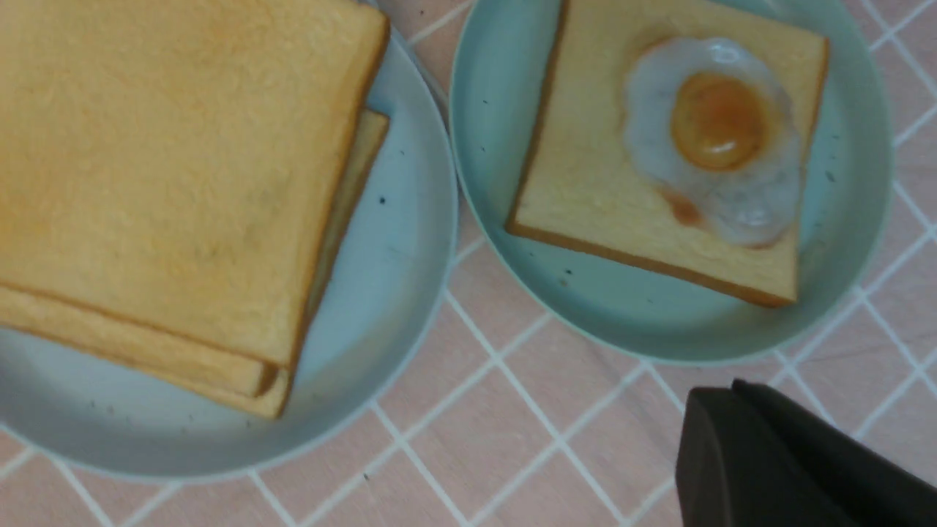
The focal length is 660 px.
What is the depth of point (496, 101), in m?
0.290
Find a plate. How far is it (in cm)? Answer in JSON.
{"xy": [668, 320], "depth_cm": 28.5}
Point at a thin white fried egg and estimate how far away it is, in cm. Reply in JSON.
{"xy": [711, 132], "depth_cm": 27.0}
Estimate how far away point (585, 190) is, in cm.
27.2
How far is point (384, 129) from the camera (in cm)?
26.6
